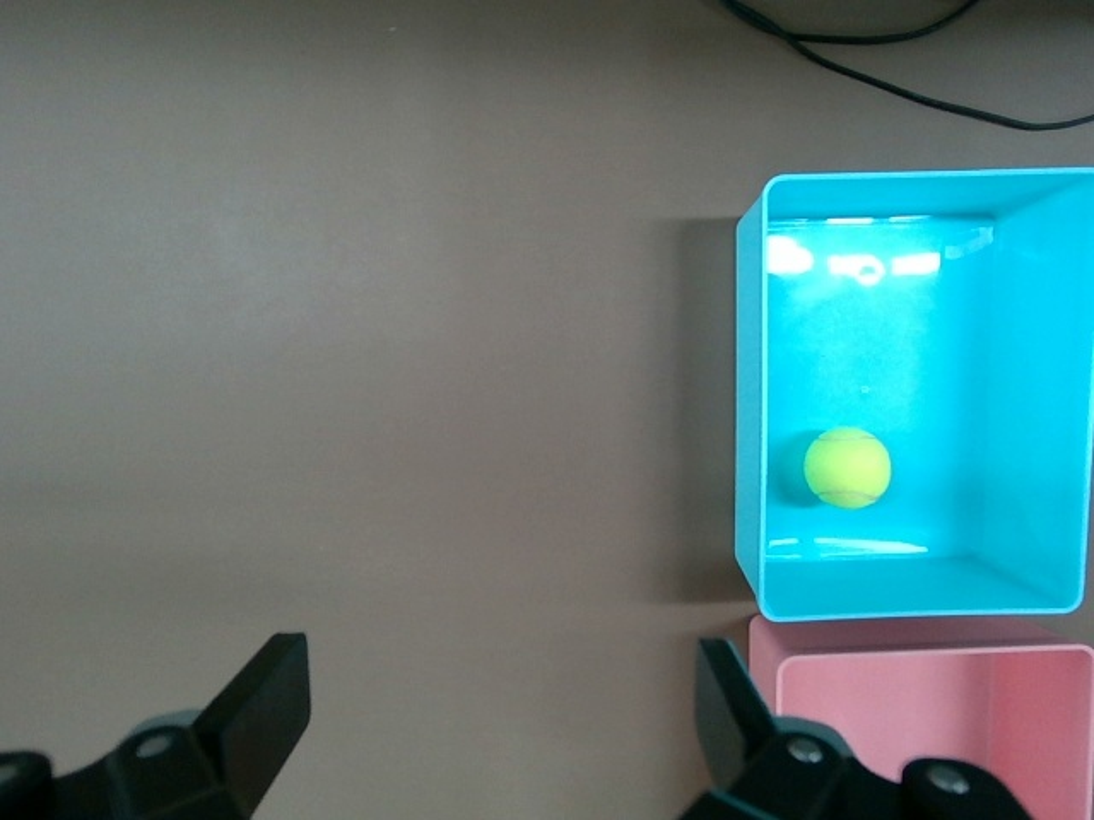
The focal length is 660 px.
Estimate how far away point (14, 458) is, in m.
0.568
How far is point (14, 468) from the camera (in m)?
0.568
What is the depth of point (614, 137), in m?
0.541
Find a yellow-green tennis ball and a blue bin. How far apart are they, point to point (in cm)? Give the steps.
Yellow-green tennis ball: at (848, 468), depth ≈ 51.3 cm
Blue bin: at (917, 306), depth ≈ 55.5 cm
Gap across the image ≈ 15.5 cm
Depth gap = 55.5 − 51.3 = 4.2 cm
Distance = √(gap across the image² + depth gap²) = √(15.5² + 4.2²) = 16.1 cm
